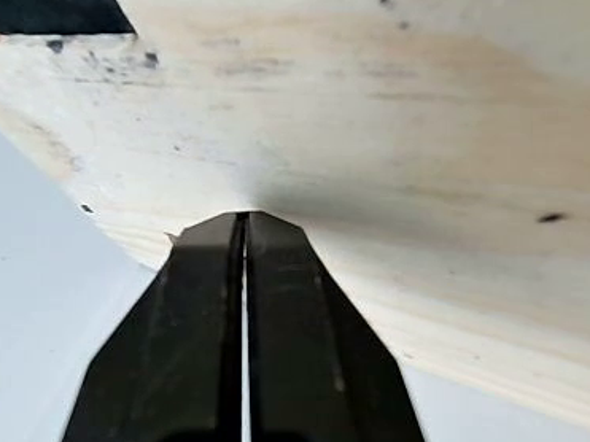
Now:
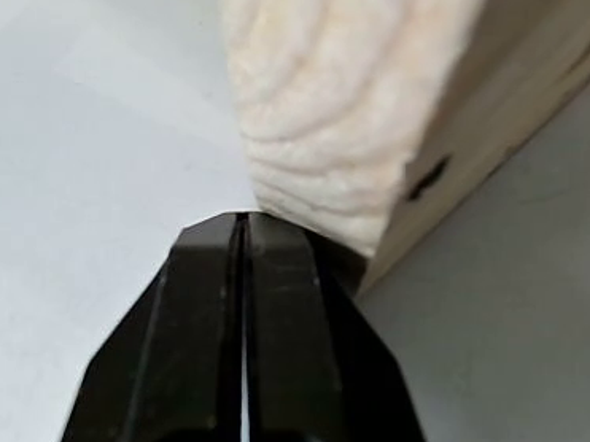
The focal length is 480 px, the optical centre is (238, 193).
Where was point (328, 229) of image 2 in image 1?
moved
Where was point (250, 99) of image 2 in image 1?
moved
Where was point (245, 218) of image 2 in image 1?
on the gripper
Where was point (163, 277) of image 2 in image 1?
on the gripper
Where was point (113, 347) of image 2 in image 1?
on the gripper
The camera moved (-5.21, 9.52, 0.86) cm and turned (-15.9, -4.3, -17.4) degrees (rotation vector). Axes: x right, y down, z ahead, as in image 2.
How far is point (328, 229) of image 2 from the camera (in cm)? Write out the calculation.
Match in image 1: it moved, so can't triangulate
Depth ≈ 7.9 cm
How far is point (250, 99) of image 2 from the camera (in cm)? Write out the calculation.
Match in image 1: it moved, so can't triangulate
Depth ≈ 6.8 cm
